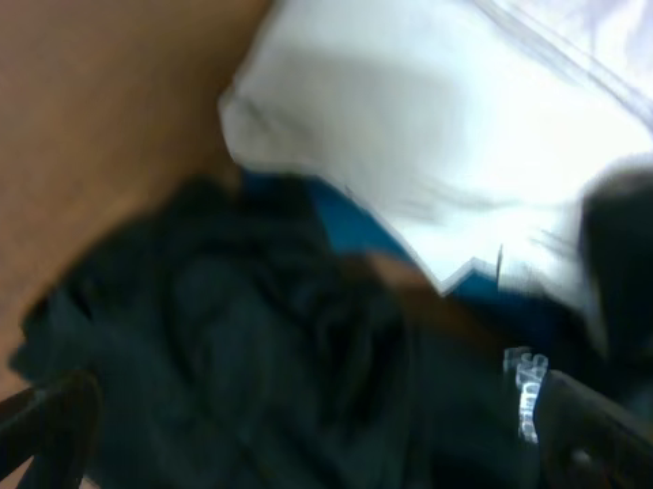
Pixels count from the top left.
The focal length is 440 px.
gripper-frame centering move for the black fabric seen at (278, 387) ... 2.1 cm left and 8.7 cm down
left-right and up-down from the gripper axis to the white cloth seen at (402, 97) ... 3.8 cm right and 4.8 cm up
